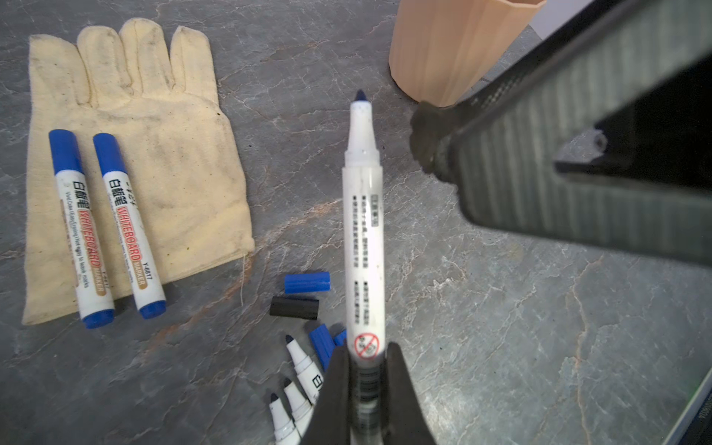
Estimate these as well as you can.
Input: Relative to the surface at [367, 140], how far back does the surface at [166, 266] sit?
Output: It's 9.6cm farther away.
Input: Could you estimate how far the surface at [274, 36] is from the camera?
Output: The surface at [274, 36] sits about 30.0cm away.
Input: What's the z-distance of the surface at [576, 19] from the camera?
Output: It's 6.3cm away.
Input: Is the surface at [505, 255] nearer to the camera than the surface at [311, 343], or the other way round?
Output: The surface at [311, 343] is nearer.
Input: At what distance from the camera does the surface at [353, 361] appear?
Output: I'd estimate 8.2cm.
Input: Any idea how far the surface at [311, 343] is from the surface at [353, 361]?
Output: About 11.5cm, straight-line.
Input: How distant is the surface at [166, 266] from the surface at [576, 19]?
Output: It comes to 23.5cm.
